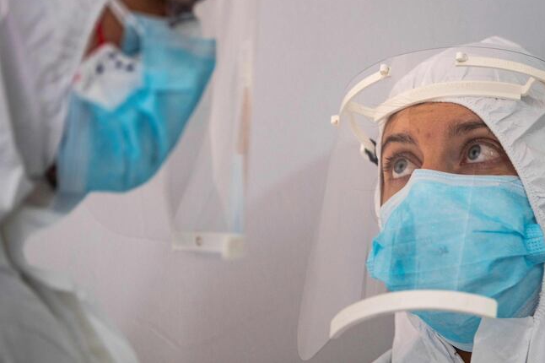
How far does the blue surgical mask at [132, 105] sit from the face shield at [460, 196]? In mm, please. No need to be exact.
293 mm.
